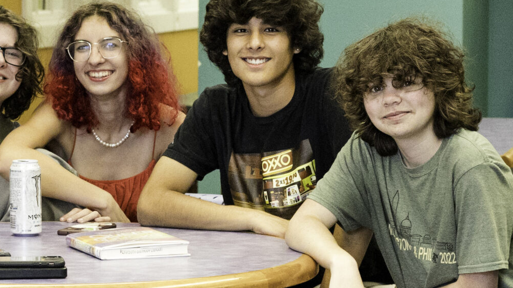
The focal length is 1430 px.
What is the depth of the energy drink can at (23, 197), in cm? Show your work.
Endpoints: (24, 158), (26, 235)
Actual size ≈ 15.3 cm
Size in the image = √((26 - 24)² + (235 - 158)²) = 77 px
Distance = focal length · actual size / size in the image = 1430 · 15.3 / 77 = 284.1 cm
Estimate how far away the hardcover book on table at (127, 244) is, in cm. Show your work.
Endpoints: (69, 245), (188, 241)
Actual size ≈ 22.0 cm
Size in the image = √((188 - 69)² + (245 - 241)²) = 119 px
Distance = focal length · actual size / size in the image = 1430 · 22.0 / 119 = 264.4 cm
